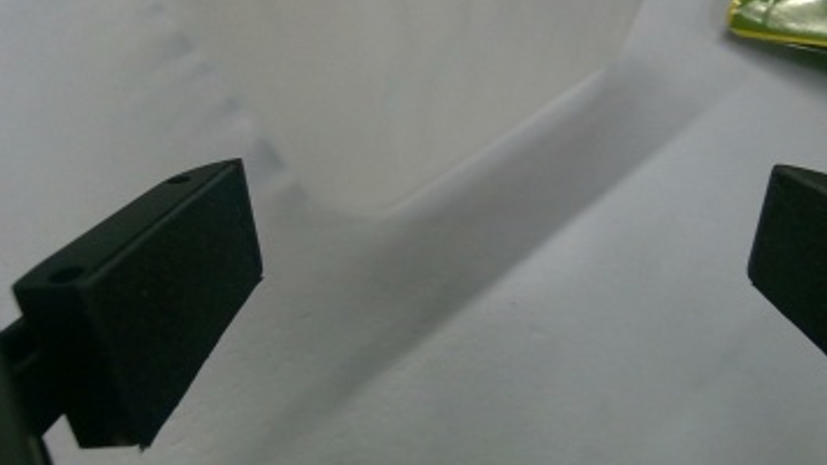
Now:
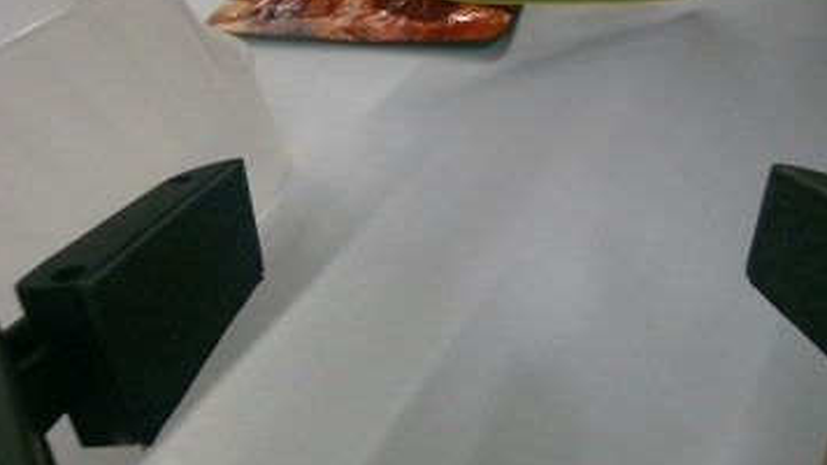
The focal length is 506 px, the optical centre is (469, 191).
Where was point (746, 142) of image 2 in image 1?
out of view
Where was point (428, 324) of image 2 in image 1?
hidden
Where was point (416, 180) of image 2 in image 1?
[749, 86]
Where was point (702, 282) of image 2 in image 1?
out of view
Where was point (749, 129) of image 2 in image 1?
out of view
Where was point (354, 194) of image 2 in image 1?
[683, 83]
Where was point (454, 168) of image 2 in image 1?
[788, 84]
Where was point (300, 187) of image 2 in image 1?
[625, 63]
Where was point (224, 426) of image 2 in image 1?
[583, 261]
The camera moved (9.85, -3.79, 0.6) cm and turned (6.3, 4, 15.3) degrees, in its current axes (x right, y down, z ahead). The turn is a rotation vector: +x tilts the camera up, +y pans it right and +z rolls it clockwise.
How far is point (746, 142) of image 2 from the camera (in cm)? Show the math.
In image 1: out of view, so can't triangulate
Depth by eye ≈ 18.3 cm
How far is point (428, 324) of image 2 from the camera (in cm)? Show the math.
In image 1: hidden, so can't triangulate
Depth by eye ≈ 15.3 cm
